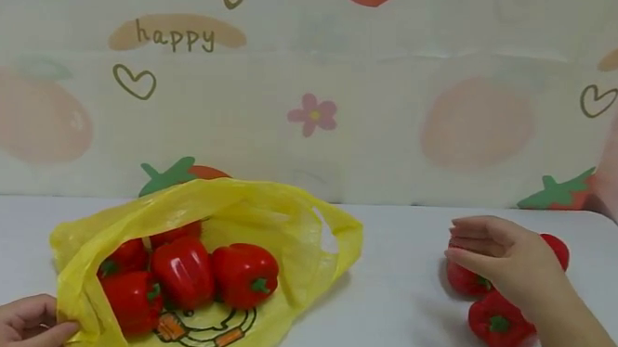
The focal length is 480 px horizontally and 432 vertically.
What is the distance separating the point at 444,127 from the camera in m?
0.688

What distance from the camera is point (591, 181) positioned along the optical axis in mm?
784

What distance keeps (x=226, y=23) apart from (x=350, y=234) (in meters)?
0.317

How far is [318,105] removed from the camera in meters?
0.658

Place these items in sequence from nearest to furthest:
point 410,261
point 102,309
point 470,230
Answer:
point 102,309, point 470,230, point 410,261

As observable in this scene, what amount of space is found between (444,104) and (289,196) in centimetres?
25.7

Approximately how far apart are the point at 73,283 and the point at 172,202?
0.138 meters

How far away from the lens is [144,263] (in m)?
0.574

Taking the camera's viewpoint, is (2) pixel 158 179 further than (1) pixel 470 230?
Yes

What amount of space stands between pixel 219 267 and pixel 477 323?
0.299 meters

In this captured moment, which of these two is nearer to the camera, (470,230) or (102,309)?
(102,309)

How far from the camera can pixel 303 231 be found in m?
0.589

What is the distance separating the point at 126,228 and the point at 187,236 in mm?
115

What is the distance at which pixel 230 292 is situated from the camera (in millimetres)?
543

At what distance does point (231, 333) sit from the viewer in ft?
1.739

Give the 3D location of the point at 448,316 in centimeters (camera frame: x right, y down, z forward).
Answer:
(16.8, 19.3, 58.2)

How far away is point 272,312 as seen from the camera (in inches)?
22.06

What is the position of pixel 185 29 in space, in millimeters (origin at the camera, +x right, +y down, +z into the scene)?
(-145, -188, 560)

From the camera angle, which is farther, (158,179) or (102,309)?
(158,179)

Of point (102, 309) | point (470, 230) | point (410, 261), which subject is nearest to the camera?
point (102, 309)

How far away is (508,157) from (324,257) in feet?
1.102

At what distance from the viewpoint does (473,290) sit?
0.600 m

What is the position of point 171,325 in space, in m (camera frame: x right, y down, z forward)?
(-0.158, 0.194, 0.531)
